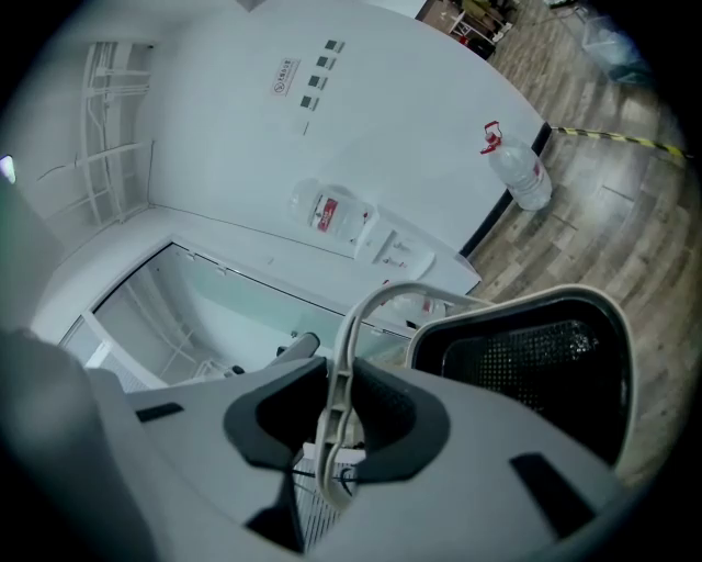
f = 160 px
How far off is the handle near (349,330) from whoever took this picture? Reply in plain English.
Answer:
The camera is separated from the handle near (349,330) by 11.1 centimeters.
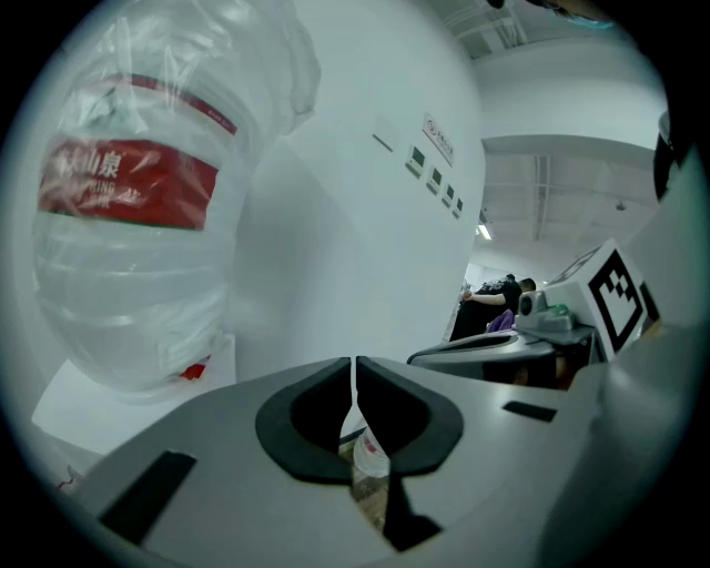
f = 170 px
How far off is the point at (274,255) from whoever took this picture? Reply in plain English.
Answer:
The camera is separated from the point at (274,255) by 31.6 centimeters.
